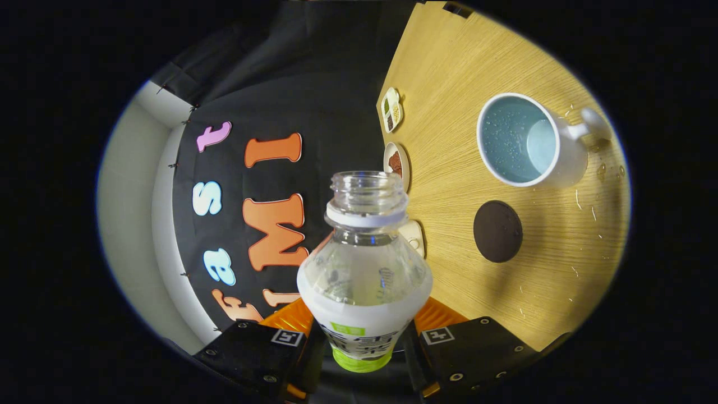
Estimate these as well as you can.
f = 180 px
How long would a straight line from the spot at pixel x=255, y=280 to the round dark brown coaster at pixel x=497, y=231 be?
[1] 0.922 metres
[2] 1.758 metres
1
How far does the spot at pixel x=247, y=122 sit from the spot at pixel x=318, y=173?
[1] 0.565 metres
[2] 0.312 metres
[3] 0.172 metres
1
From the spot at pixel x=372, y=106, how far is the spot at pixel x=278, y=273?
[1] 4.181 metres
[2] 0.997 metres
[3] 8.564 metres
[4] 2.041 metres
2
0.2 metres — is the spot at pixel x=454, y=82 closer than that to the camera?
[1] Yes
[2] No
2
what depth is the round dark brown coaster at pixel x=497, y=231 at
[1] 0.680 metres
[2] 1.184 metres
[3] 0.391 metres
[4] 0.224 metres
4
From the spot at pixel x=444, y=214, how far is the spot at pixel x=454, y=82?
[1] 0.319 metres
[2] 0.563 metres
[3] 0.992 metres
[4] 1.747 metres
1
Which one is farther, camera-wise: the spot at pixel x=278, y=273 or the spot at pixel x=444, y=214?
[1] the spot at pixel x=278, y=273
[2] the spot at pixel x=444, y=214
1
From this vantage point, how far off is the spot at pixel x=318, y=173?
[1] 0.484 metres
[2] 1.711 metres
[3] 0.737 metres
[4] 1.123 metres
3
